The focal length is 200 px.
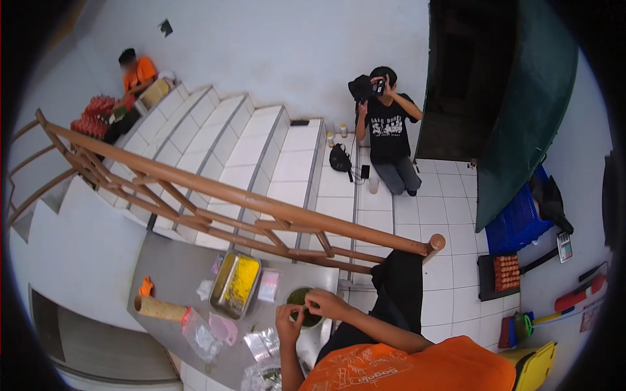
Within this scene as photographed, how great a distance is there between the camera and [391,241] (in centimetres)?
59.8

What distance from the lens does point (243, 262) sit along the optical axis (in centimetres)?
89.5

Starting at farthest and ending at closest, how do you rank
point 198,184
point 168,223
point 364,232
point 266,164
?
point 266,164 > point 168,223 > point 364,232 > point 198,184

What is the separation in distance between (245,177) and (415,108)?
1170mm

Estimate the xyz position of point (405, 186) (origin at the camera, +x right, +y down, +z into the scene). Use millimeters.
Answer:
(754, -106, 1505)

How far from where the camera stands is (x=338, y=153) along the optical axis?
1612mm

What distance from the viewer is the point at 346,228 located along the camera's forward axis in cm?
57.1

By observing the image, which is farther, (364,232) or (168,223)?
(168,223)

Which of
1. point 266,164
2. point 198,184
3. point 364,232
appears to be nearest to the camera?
point 198,184

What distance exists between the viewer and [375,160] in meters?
1.707

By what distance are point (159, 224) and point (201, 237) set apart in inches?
11.43

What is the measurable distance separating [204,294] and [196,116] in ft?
4.516

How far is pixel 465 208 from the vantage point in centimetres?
156.8

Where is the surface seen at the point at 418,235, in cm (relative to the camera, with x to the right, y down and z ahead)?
(88.8, 29.8, 150.0)

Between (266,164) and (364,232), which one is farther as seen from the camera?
(266,164)

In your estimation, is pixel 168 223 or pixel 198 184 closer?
pixel 198 184

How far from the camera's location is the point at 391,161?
1600 millimetres

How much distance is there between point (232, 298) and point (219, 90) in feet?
5.744

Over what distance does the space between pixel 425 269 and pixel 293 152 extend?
1.464 meters

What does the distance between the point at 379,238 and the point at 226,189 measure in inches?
18.54

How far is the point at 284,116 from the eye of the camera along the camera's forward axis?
1.625 m

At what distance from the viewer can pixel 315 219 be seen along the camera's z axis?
554mm

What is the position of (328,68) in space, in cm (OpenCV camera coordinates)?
(14.3, -118.8, 152.0)
